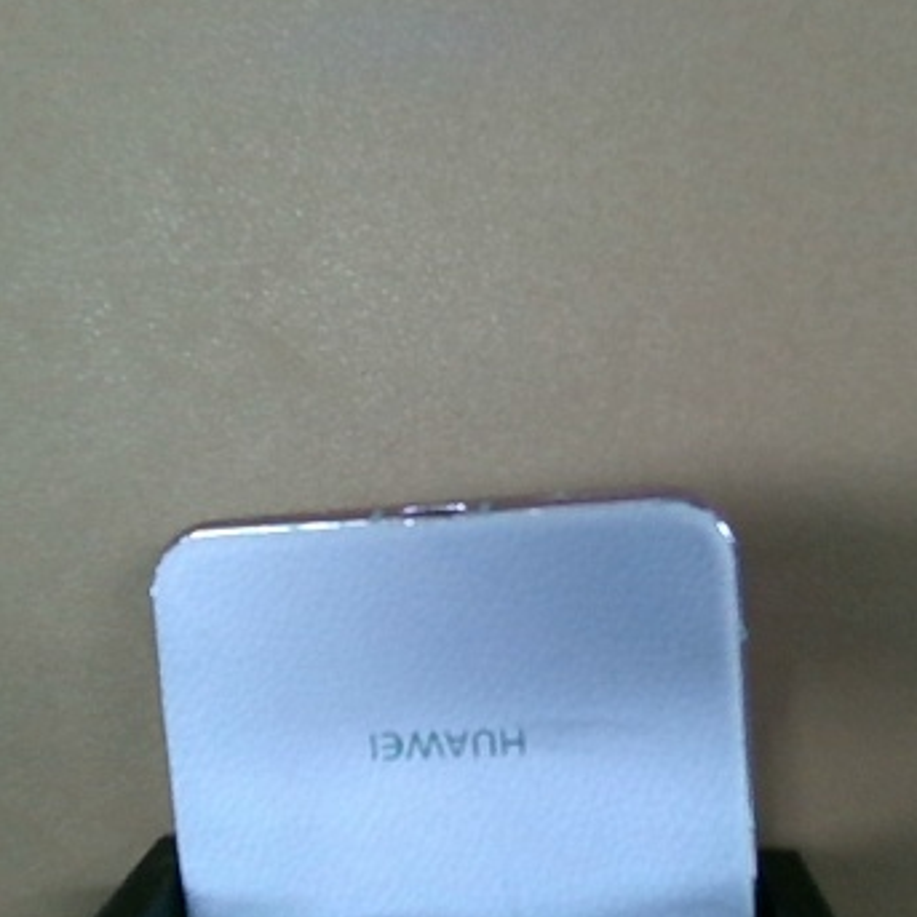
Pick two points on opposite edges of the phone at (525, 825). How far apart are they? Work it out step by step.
Physical size ~ 7.3 cm
Endpoints: (179, 846), (750, 812)
Apparent size = sqrt((750 - 179)**2 + (846 - 812)**2) = 572 px
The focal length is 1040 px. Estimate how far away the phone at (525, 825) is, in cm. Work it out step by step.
Depth = focal length * physical size / apparent size = 1040 * 7.3 / 572 = 13.3 cm
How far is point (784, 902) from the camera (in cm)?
13.1
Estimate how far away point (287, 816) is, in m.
0.13
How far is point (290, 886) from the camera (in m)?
0.13
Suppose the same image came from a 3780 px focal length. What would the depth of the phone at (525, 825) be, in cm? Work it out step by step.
Depth = focal length * physical size / apparent size = 3780 * 7.3 / 572 = 48.2 cm
